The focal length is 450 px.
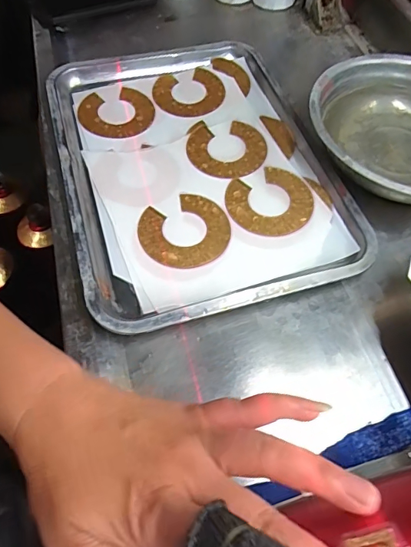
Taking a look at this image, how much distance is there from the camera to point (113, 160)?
1.477ft

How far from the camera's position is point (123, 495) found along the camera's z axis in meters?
0.202

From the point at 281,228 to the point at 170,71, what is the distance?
0.858 ft

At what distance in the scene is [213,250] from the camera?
0.402m

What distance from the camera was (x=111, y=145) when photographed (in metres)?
0.461

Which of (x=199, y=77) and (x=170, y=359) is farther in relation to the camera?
(x=199, y=77)

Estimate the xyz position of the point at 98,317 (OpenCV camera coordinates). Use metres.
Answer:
(-0.082, 0.033, 0.346)

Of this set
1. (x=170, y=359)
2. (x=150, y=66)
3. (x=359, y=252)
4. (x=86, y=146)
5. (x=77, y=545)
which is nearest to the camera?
(x=77, y=545)

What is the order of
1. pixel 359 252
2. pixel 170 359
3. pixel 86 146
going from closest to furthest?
pixel 170 359 < pixel 359 252 < pixel 86 146

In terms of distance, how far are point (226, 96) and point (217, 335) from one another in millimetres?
297

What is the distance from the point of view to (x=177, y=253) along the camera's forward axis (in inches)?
15.67

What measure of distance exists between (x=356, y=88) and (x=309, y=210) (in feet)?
0.573

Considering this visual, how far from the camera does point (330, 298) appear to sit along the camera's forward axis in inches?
15.28

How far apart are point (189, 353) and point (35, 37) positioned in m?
0.459

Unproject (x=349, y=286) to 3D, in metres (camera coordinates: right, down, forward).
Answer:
(0.126, 0.010, 0.394)

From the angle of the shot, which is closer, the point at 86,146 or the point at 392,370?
the point at 392,370

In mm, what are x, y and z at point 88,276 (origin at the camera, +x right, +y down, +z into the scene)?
(-95, 2, 363)

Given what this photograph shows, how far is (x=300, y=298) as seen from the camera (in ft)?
1.263

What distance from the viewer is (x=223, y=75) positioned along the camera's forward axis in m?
0.528

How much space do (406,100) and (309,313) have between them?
0.949 ft

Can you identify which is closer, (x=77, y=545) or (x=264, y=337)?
(x=77, y=545)

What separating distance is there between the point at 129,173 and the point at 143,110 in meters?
0.102

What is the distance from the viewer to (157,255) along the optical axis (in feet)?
1.297
